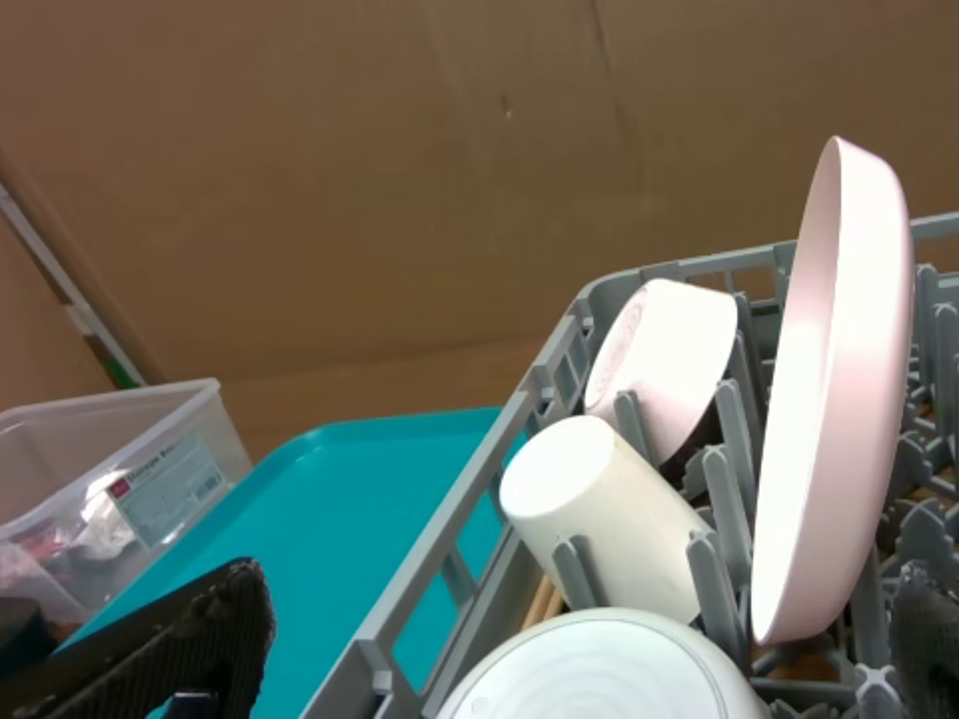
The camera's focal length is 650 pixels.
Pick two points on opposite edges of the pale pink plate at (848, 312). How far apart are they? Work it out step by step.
Actual size ≈ 14.4 cm
Edge pixels: (801, 636), (872, 156)
Size in pixels = sqrt((872 - 801)^2 + (636 - 156)^2) = 485 px
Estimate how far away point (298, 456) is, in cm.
58.3
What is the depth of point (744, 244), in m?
0.591
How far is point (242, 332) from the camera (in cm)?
86.2
